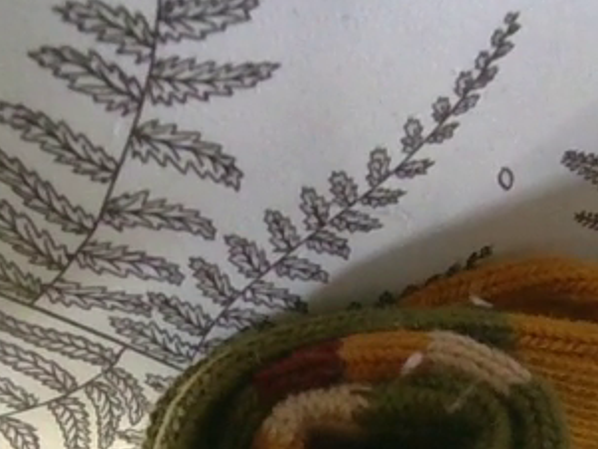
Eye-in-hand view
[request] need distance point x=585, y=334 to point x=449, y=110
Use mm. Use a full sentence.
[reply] As the crow flies, point x=585, y=334 to point x=449, y=110 is 29 millimetres.
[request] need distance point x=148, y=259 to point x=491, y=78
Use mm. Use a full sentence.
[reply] As the crow flies, point x=148, y=259 to point x=491, y=78 is 35 millimetres.
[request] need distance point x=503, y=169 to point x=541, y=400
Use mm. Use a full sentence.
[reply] As the crow flies, point x=503, y=169 to point x=541, y=400 is 23 millimetres.
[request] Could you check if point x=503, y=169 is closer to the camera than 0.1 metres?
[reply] yes
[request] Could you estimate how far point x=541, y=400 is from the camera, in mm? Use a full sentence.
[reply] The depth of point x=541, y=400 is 78 millimetres.
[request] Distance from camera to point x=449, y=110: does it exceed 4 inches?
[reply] no
